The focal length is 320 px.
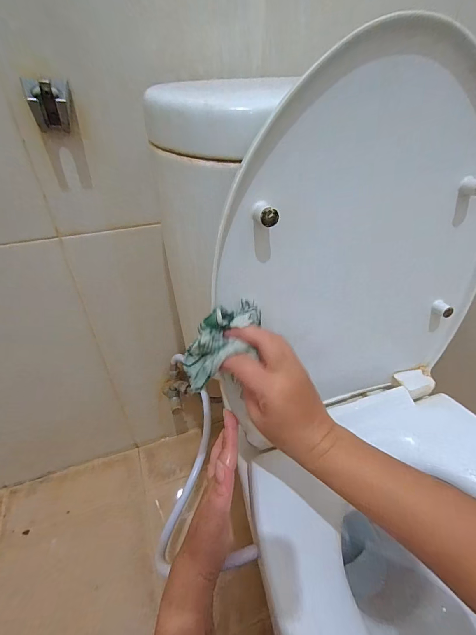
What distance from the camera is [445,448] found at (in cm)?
40.8

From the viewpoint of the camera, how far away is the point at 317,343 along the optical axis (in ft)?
1.33

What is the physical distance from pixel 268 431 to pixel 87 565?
23.83 inches

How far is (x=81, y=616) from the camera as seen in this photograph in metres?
0.57

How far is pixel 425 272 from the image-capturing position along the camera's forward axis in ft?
1.32

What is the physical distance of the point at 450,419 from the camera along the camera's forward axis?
1.400ft

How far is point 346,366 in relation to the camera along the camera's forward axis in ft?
1.45

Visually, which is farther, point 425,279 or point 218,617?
point 218,617

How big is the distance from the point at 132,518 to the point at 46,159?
69.5cm

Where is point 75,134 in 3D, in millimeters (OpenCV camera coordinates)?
(-194, -220, 383)

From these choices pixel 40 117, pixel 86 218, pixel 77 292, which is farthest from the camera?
pixel 77 292

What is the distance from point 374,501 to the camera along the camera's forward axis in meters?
0.25

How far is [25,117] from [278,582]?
549mm

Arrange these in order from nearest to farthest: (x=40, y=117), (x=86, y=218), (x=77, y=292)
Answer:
(x=40, y=117) → (x=86, y=218) → (x=77, y=292)

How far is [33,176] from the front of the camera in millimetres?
395

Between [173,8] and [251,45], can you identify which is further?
[251,45]

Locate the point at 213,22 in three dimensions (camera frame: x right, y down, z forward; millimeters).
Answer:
(-28, -337, 366)

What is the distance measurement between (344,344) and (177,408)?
1.320ft

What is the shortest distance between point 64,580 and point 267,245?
2.408 feet

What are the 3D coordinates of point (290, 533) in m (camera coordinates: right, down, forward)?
(0.053, 0.221, 0.328)

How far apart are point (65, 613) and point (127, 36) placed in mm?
888

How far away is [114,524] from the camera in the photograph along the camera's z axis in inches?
26.75

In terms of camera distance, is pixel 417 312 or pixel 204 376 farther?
pixel 417 312
